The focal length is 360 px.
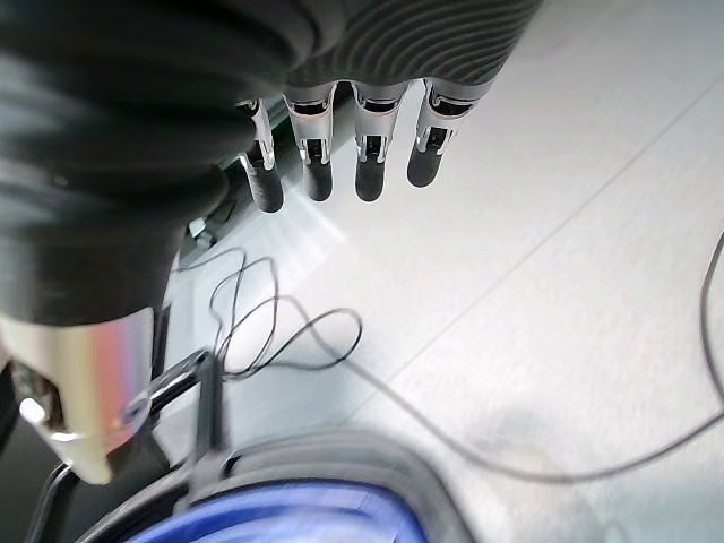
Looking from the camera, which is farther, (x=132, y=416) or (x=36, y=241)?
(x=132, y=416)

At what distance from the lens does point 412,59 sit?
75 mm

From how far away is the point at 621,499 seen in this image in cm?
35.6

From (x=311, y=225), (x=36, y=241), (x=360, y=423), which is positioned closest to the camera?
(x=36, y=241)

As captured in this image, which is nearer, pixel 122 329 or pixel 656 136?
pixel 122 329

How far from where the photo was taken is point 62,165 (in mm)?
47

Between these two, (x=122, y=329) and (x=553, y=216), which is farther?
(x=553, y=216)

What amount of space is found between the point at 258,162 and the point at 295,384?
58.0cm

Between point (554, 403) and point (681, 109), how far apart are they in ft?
1.794

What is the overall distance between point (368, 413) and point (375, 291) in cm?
25.4

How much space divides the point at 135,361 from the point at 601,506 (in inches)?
18.51

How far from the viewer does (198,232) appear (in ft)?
4.834

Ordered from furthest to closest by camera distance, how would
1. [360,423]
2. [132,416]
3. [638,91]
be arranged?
[638,91] > [360,423] > [132,416]

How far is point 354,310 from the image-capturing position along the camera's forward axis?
718 millimetres

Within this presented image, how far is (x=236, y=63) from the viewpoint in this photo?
5.1 cm

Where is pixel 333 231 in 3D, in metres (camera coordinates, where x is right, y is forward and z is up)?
(-0.028, 0.946, 0.150)

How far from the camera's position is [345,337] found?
0.685m

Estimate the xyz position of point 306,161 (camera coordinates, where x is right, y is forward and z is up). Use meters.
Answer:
(-0.018, 0.166, 0.059)

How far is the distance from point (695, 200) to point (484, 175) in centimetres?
33.8

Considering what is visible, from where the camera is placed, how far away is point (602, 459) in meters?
0.387

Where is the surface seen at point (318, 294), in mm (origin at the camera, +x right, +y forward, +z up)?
(-58, 815, -17)

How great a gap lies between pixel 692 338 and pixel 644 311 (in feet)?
0.184

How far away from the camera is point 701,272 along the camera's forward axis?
1.456 feet
